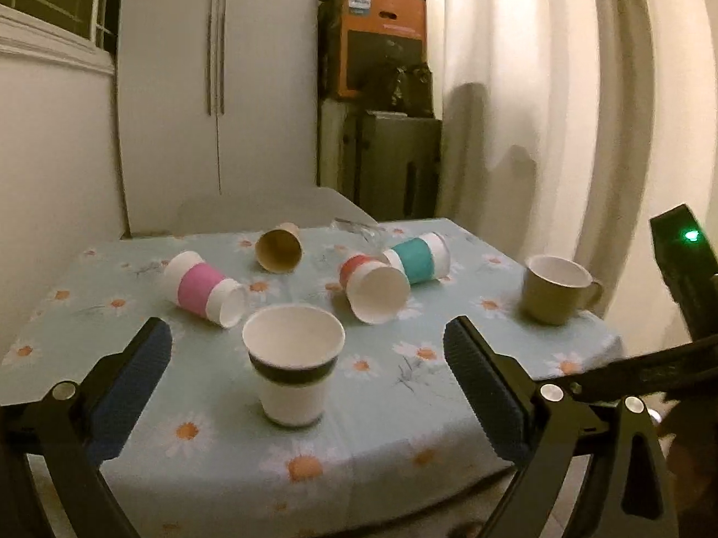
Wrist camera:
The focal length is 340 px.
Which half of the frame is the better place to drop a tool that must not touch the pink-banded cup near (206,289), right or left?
right
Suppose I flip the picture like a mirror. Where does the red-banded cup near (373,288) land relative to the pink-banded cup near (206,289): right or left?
left
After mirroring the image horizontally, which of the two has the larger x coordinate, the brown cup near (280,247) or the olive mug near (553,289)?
the brown cup
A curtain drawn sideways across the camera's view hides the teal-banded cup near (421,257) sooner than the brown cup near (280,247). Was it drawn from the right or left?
right
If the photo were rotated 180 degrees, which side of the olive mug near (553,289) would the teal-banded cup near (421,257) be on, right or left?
right
